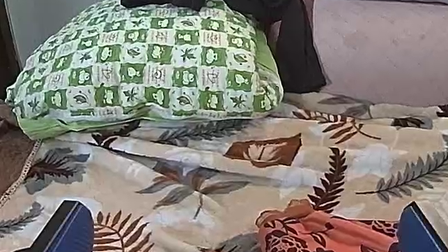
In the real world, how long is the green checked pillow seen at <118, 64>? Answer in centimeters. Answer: 50.5 centimeters
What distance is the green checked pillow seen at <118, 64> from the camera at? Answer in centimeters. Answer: 73.6 centimeters
